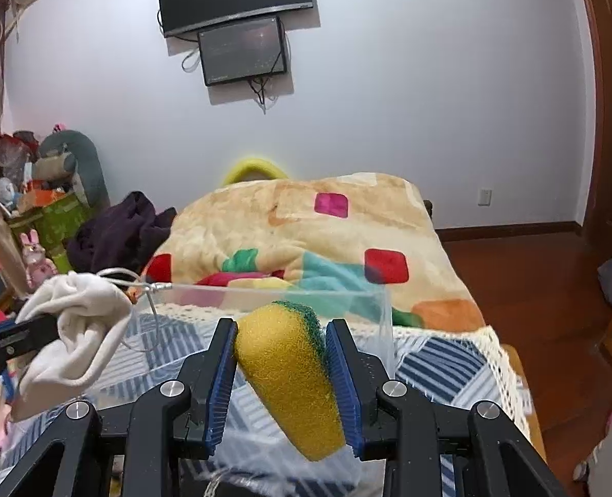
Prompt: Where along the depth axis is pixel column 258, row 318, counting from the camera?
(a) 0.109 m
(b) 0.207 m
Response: (a) 0.109 m

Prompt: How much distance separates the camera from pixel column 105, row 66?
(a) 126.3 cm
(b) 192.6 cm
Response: (a) 126.3 cm

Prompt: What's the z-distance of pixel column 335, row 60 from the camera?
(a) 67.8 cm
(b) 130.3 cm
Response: (b) 130.3 cm

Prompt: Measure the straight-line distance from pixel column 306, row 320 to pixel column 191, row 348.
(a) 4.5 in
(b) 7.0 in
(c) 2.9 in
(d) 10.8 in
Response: (d) 10.8 in

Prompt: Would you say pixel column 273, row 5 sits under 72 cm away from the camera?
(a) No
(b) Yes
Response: (a) No

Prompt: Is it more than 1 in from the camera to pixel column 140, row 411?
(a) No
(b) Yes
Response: (b) Yes

